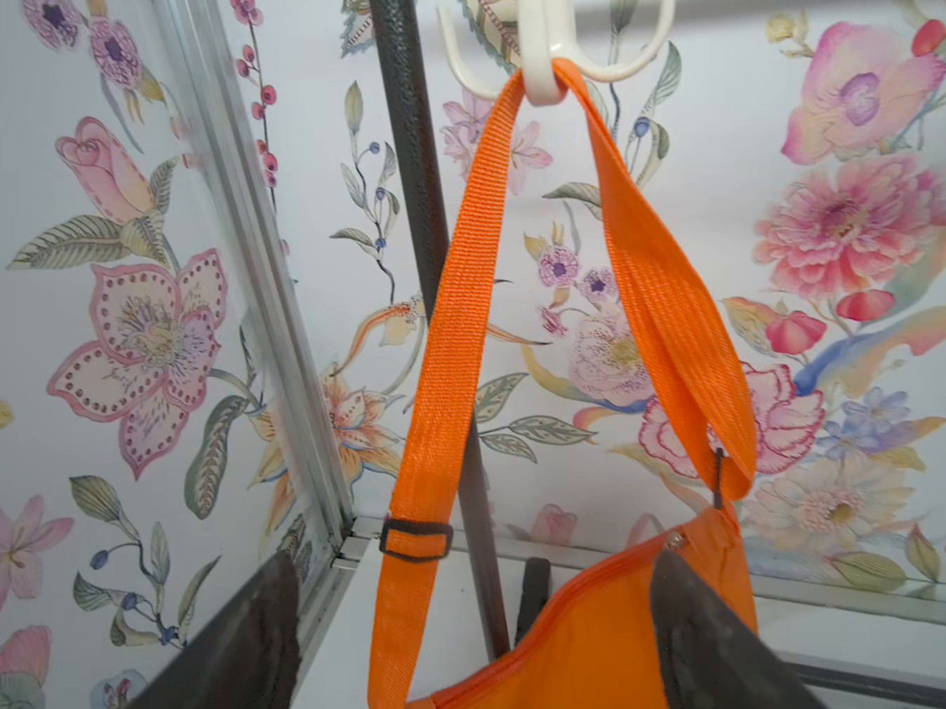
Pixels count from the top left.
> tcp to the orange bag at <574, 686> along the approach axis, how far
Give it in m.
About 0.116m.
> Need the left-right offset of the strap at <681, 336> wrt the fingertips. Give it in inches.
Right 3.4in.
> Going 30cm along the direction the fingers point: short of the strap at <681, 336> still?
No.
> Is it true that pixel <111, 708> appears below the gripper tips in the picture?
Yes.
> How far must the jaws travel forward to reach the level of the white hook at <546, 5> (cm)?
About 10.7cm.
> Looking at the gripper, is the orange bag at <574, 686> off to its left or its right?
Right.
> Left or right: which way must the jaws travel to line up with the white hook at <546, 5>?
Right.
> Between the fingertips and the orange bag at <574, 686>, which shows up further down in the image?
The orange bag at <574, 686>.
